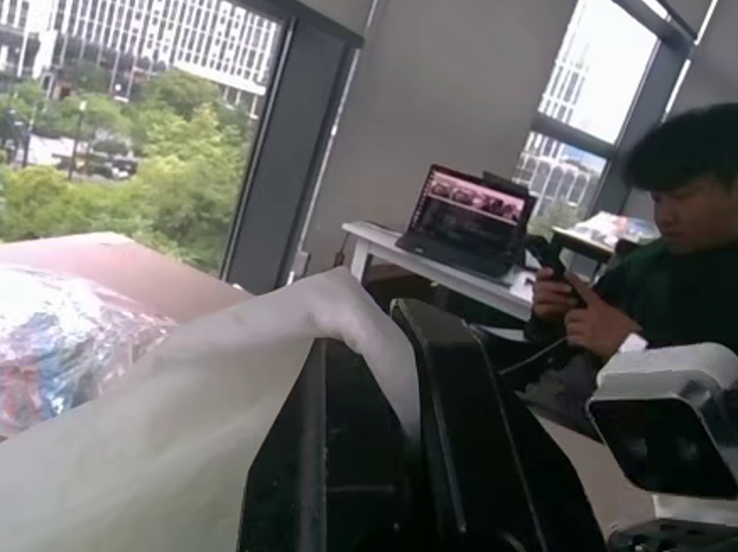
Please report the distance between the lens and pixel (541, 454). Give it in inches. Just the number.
2.6
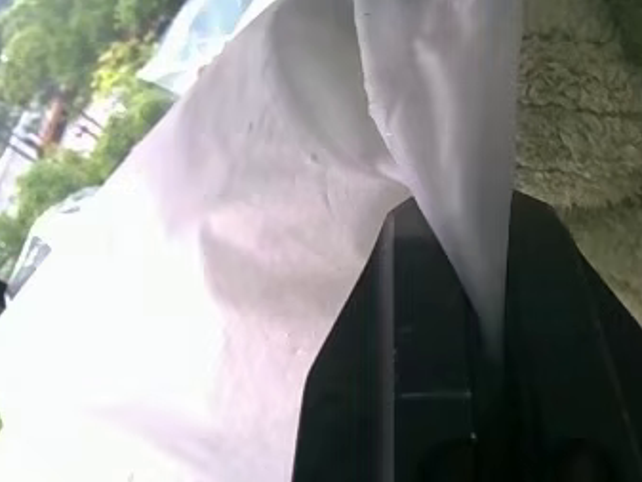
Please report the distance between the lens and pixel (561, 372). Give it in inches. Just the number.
2.5
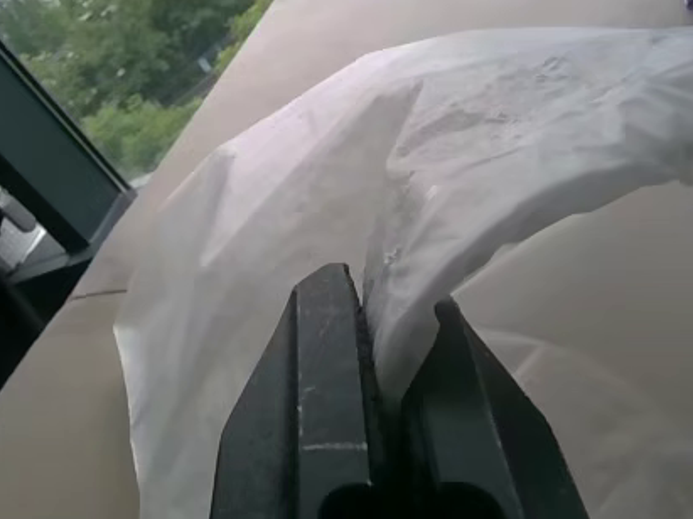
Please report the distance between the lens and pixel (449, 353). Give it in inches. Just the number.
2.7
